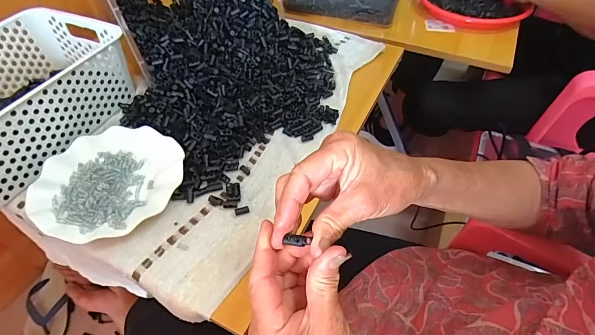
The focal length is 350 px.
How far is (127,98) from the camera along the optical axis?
1.878ft

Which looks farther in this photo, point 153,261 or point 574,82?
point 574,82

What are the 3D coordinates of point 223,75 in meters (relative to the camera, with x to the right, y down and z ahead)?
(-0.121, -0.149, 0.569)

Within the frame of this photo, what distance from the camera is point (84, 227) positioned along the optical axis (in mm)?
414

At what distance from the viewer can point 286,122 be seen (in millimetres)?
540

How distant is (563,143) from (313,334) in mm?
759

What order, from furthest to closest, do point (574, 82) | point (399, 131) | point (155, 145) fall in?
point (399, 131), point (574, 82), point (155, 145)

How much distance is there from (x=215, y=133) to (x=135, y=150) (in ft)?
0.381

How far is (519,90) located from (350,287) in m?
0.638

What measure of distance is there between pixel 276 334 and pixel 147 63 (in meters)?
0.456

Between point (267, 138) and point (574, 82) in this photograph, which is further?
point (574, 82)

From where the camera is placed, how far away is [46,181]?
45.5 centimetres

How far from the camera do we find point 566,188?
13.36 inches

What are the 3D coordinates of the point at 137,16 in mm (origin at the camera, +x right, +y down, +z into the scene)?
(-262, -247, 574)

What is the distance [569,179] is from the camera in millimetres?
340

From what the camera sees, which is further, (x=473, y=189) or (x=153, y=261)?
(x=153, y=261)

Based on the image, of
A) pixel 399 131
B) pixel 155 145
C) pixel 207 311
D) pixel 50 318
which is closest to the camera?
pixel 207 311

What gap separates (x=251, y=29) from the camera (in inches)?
24.25

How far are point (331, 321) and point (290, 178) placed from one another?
0.108 meters

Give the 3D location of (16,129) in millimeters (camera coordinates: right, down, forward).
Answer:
(-342, -47, 425)

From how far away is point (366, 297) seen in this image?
18.02 inches

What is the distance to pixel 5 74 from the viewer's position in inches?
22.02

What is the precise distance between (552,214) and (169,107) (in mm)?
503
